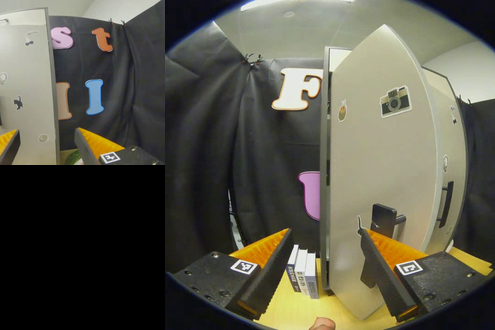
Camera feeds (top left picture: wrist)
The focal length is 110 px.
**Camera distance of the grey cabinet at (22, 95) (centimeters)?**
38.4 cm or so.

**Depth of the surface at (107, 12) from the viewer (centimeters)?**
I'd estimate 143.0 cm.

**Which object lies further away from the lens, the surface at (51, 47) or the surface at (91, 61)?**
My answer is the surface at (91, 61).

